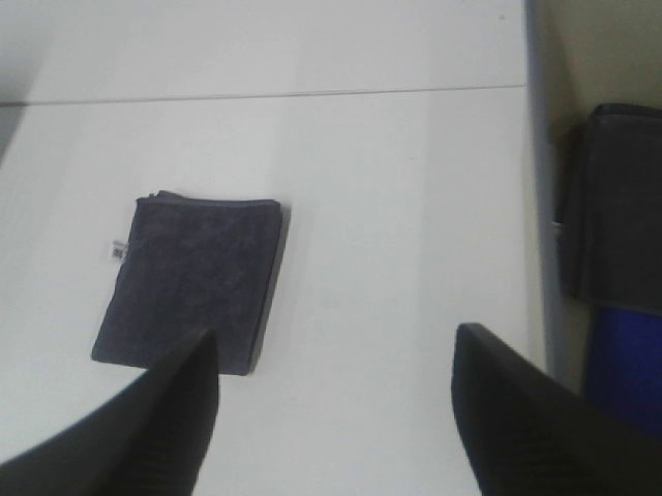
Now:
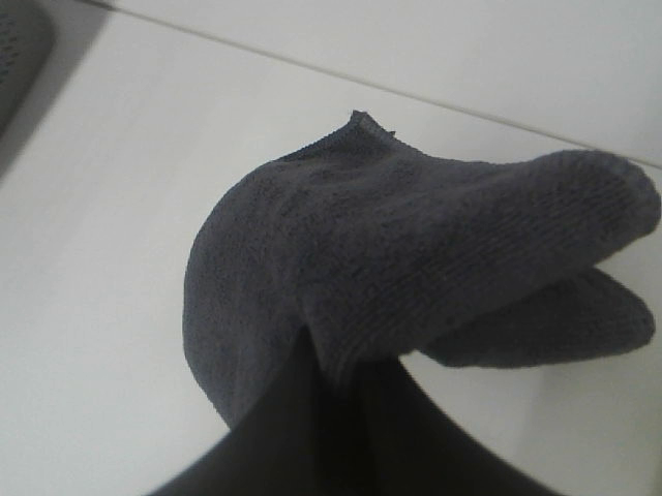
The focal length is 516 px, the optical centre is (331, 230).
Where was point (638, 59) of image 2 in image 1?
[426, 25]
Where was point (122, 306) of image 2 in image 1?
[77, 301]
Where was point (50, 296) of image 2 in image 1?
[13, 313]
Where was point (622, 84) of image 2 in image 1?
[419, 43]
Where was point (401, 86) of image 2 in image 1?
[267, 85]
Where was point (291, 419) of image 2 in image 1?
on the gripper
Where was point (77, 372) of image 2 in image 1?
[46, 364]
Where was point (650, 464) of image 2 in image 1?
[506, 282]
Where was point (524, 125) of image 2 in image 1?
[360, 87]
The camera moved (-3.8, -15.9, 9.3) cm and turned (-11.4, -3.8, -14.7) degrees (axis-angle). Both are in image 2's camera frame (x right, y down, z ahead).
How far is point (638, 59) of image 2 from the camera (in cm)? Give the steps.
Match in image 1: (426, 25)
Lens distortion: small
With the camera's turn undone = (426, 25) rotated by (11.4, 3.8, 14.7) degrees = (543, -69)
Shift in y = -69 − 59 = -128 px
Pixels from centre = -69 − 230 = -299 px
Depth = (focal length × move down − pixels from centre × move ahead) / shift = (516 × (-15.9) − (-299) × 9.3) / (-128) = (-8204.4 − (-2780.7)) / (-128) = -5423.7 / (-128) = 42.4 cm
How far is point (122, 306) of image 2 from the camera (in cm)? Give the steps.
Match in image 1: (77, 301)
Lens distortion: small
With the camera's turn undone = (77, 301) rotated by (11.4, 3.8, 14.7) degrees = (121, 138)
Shift in y = 138 − 306 = -168 px
Pixels from centre = 138 − 230 = -92 px
Depth = (focal length × move down − pixels from centre × move ahead) / shift = (516 × (-15.9) − (-92) × 9.3) / (-168) = (-8204.4 − (-855.6)) / (-168) = -7348.8 / (-168) = 43.7 cm
